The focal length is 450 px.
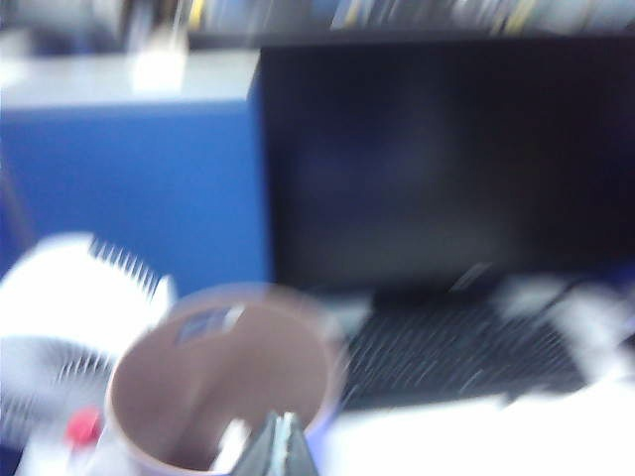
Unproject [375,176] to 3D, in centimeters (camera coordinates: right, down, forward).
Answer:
(6.5, -8.3, 58.9)

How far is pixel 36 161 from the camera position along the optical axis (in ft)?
2.130

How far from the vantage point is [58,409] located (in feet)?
1.783

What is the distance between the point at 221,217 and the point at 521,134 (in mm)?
460

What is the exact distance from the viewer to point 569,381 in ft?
2.330

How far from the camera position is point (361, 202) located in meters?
0.608

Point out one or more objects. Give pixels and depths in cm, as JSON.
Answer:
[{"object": "bin", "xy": [224, 382], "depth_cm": 54.4}]

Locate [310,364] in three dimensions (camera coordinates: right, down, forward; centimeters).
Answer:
(-1.7, 13.3, 47.7)

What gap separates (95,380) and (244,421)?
0.185 metres

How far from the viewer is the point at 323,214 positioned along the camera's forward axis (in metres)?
0.608

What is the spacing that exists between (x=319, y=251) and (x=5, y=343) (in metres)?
0.381

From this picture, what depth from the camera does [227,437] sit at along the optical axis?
58.0 cm

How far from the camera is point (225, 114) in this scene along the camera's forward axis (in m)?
0.652

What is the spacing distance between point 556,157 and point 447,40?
0.235 m

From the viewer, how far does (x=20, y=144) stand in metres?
0.635

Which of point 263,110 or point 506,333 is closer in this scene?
point 263,110

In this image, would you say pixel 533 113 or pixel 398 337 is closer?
pixel 533 113

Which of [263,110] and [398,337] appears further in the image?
[398,337]
